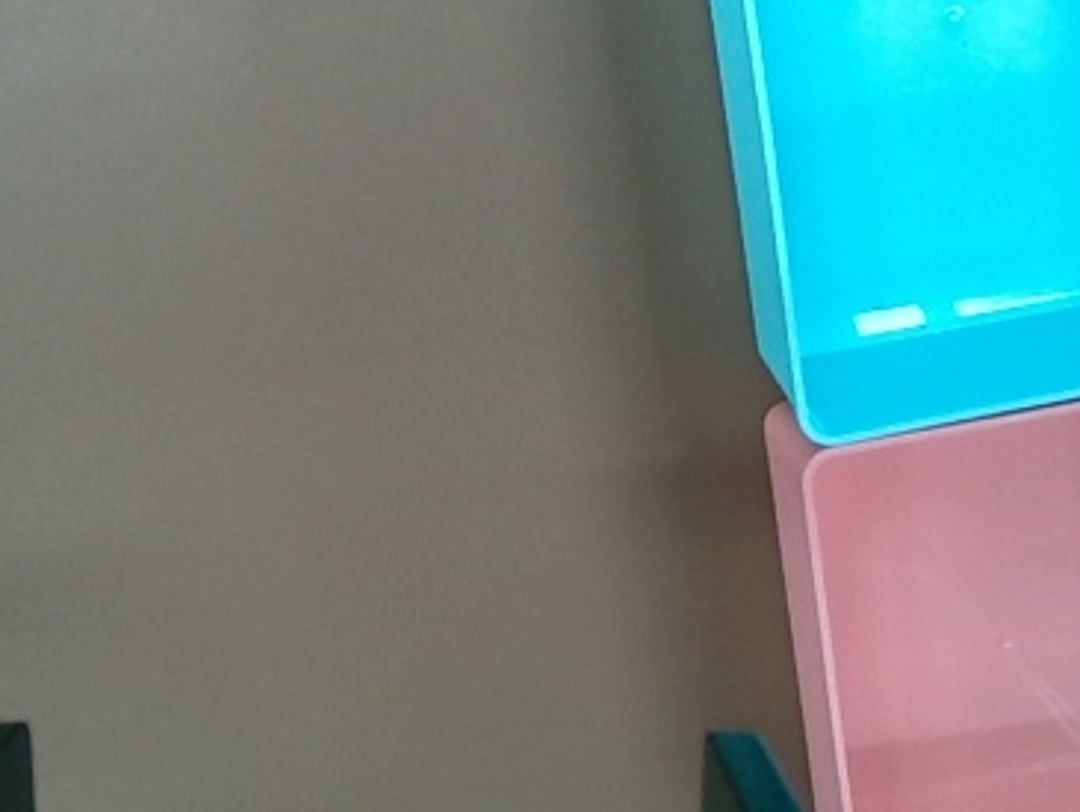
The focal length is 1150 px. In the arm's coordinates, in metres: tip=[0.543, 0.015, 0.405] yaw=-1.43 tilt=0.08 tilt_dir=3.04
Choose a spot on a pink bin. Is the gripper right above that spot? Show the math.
Pink bin: pixel (824, 636)
Spot straight below the gripper: (438, 305)
Gap right in the picture ≈ 0.172 m
Gap up in the picture ≈ -0.138 m
Picture right, in the arm's axes = (cos(yaw), sin(yaw)) = (cos(-1.43), sin(-1.43)) = (0.140, -0.990)
Picture up, in the arm's axes = (-sin(yaw), cos(yaw)) = (0.990, 0.140)
Move = gap right · picture right + gap up · picture up = 0.172 · (0.140, -0.990) + (-0.138) · (0.990, 0.140) = (-0.113, -0.190) m
New position = tip + move = (0.543, 0.015) + (-0.113, -0.190) = (0.430, -0.175) m
Distance to move = √((-0.113)² + (-0.190)²) = 0.221 m
Lined up (within 0.02 m)? 0.221 ≥ 0.02, so no
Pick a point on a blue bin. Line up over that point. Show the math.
Blue bin: pixel (742, 16)
Spot straight below the gripper: (438, 305)
Gap right in the picture ≈ 0.126 m
Gap up in the picture ≈ 0.130 m
Picture right, in the arm's axes = (cos(yaw), sin(yaw)) = (cos(-1.43), sin(-1.43)) = (0.140, -0.990)
Picture up, in the arm's axes = (-sin(yaw), cos(yaw)) = (0.990, 0.140)
Move = gap right · picture right + gap up · picture up = 0.126 · (0.140, -0.990) + 0.130 · (0.990, 0.140) = (0.146, -0.107) m
New position = tip + move = (0.543, 0.015) + (0.146, -0.107) = (0.689, -0.092) m
Distance to move = √(0.146² + (-0.107)²) = 0.181 m
Lined up before moving (within 0.02 m)? 0.181 ≥ 0.02, so no
